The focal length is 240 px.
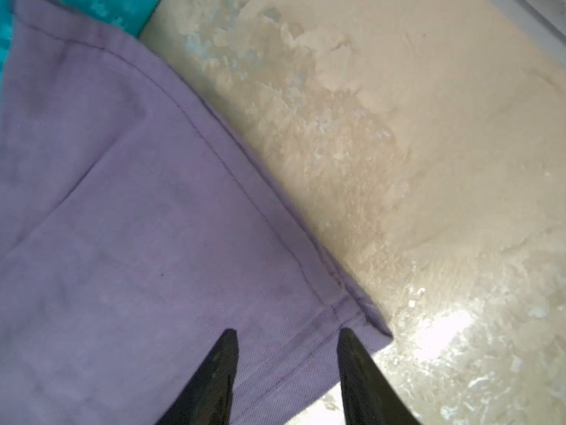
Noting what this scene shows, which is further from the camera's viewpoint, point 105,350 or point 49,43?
point 105,350

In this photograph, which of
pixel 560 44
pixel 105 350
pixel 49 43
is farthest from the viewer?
pixel 105 350

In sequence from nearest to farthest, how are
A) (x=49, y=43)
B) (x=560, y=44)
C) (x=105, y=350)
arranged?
(x=560, y=44) → (x=49, y=43) → (x=105, y=350)

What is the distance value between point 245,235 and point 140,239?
66 mm

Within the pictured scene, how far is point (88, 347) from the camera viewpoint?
16.0 centimetres

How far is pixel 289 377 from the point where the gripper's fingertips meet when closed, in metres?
0.060

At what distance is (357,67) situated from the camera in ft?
0.427

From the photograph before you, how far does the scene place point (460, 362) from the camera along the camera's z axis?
12.1 cm

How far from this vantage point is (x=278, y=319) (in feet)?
0.462

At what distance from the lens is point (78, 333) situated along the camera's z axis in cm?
16.1

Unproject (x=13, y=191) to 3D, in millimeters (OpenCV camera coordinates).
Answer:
(-177, -13, 160)

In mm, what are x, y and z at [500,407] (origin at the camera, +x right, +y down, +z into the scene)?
(109, 91, 117)

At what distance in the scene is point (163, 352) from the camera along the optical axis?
152mm

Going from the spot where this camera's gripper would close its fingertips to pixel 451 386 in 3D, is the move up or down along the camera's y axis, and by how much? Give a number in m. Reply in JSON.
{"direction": "down", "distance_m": 0.034}

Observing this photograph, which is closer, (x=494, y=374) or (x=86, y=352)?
(x=494, y=374)

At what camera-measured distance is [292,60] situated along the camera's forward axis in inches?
5.47

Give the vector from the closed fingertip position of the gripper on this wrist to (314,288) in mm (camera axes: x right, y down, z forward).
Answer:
(15, -10, 39)

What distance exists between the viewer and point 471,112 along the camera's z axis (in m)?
0.117

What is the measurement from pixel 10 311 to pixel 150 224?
0.428 feet

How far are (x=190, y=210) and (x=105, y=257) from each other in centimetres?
6.3

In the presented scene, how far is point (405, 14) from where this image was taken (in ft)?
0.405

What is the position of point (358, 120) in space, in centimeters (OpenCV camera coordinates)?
(4.2, -4.7, 13.1)

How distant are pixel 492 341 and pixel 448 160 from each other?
0.087m

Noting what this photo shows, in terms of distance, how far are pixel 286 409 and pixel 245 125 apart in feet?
0.523

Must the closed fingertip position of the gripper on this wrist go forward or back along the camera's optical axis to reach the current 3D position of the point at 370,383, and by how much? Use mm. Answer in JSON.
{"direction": "back", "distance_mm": 28}

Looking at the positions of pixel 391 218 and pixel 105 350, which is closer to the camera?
pixel 391 218
